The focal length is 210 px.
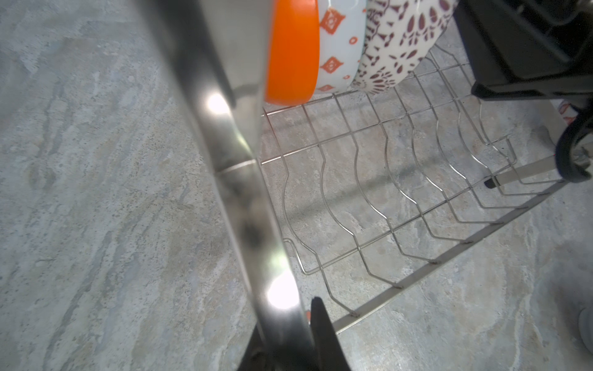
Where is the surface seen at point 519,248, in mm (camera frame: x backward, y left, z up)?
(-260, -286, -68)

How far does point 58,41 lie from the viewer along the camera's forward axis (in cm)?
20.3

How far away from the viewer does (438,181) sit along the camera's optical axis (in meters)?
0.26

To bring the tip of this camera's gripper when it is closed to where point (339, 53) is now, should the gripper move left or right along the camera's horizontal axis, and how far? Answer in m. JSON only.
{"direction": "right", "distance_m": 0.028}

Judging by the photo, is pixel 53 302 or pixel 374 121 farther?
pixel 374 121

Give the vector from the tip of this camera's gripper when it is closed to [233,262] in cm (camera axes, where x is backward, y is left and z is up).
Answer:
(-9.3, 5.1, -1.0)

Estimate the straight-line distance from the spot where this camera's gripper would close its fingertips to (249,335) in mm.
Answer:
110

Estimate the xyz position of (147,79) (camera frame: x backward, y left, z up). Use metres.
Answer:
(-0.212, 0.147, 0.106)

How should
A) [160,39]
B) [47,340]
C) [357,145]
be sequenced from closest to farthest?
[160,39] → [47,340] → [357,145]

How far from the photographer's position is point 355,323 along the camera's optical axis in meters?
0.19

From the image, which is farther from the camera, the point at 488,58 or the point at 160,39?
the point at 488,58

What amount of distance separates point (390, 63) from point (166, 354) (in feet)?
0.81

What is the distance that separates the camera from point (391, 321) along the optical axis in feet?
0.67

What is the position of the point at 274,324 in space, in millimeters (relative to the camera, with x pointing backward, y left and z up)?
(-64, 5, -39)

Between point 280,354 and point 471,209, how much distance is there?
0.30 metres

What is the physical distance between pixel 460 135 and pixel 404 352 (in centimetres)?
26.2

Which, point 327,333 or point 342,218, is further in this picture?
point 342,218

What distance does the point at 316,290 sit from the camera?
0.20 metres

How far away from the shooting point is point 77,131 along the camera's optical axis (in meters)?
0.19

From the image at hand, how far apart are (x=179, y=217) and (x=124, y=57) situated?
16.7cm

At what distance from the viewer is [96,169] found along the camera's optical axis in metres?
0.18

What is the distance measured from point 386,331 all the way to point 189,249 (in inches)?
7.79

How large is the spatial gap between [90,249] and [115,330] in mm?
62

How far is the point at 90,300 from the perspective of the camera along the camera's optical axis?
0.523ft

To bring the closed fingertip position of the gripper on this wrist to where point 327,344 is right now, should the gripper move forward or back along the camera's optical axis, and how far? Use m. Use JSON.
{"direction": "back", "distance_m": 0.027}

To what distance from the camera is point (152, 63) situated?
0.714ft

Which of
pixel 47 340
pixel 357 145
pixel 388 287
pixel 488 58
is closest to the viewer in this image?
pixel 488 58
